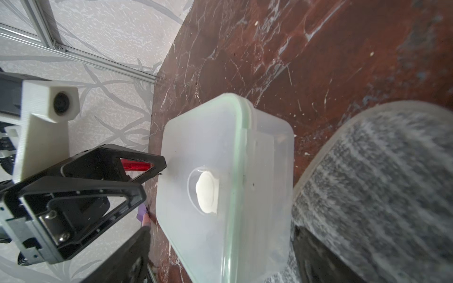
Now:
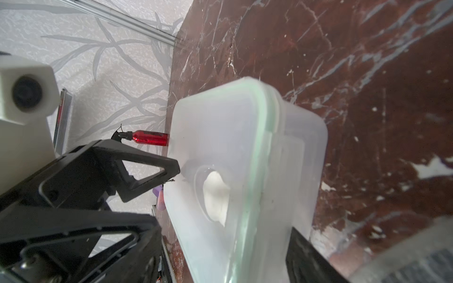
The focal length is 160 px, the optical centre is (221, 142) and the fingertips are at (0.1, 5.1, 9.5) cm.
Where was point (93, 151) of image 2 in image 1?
[99, 150]
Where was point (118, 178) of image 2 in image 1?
[116, 174]
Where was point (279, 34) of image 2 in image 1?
[222, 77]
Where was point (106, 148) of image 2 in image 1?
[108, 148]
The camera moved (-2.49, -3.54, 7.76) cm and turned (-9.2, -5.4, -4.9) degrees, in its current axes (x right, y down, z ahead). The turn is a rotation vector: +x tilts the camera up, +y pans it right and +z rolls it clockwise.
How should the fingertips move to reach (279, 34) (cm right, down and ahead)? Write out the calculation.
Same point in image 1: (222, 77)
Lens distortion: small
Without the rotation = (222, 77) rotated by (9.2, 5.4, 4.9) degrees = (245, 45)
Disparity in x = 245 − 279 = -34 px
Pixels from centre = 245 − 221 = 24 px
Depth = (focal length × move right − pixels from centre × move ahead) / disparity = (160 × (-2.49) − 24 × 7.76) / (-34) = (-398.4 − 186.24) / (-34) = -584.64 / (-34) = 17.2 cm
Right of the camera ≈ 6.4 cm
Down from the camera ≈ -10.9 cm
Offset = (right, down, depth) − fingertips = (6.4, -10.9, 17.2) − (0.1, 5.1, 9.5) = (6.3, -16.0, 7.7) cm
Is that point where the fingertips would close? no
